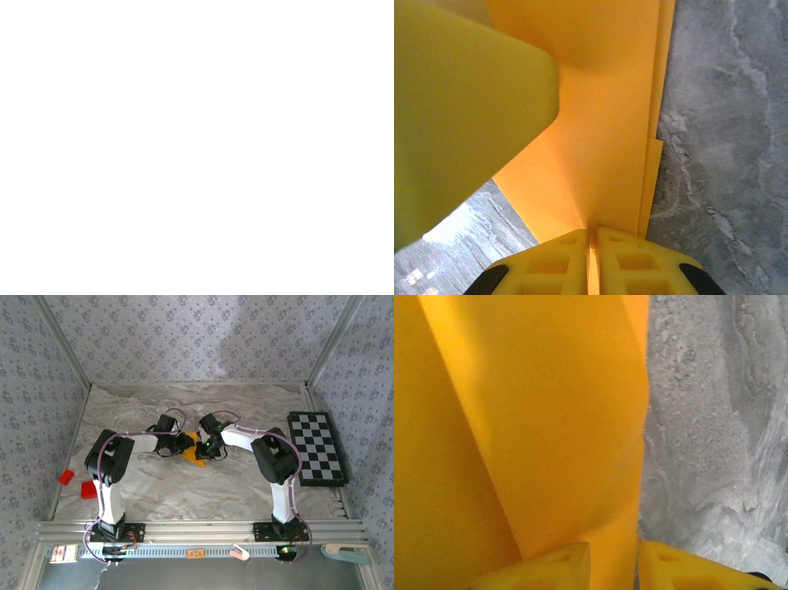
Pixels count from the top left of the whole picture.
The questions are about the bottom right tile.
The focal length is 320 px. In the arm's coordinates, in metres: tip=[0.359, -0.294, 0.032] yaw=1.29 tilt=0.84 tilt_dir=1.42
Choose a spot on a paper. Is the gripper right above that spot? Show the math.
Paper: at (547, 407)
Going straight down, the gripper lands at: (587, 542)
Error right in the image ≈ -0.011 m
Error up in the image ≈ 0.047 m
Image right, in the arm's axes = (cos(yaw), sin(yaw)) = (cos(1.29), sin(1.29)) = (0.277, 0.961)
Image up, in the arm's axes = (-sin(yaw), cos(yaw)) = (-0.961, 0.277)
Move = error right × image right + error up × image up = -0.011 × (0.277, 0.961) + 0.047 × (-0.961, 0.277) = (-0.048, 0.002) m
Goal = tip + move = (0.359, -0.294) + (-0.048, 0.002) = (0.311, -0.292) m
Length of the move = √((-0.048)² + 0.002²) = 0.048 m
Lined up (within 0.02 m)? 0.048 ≥ 0.02, so no
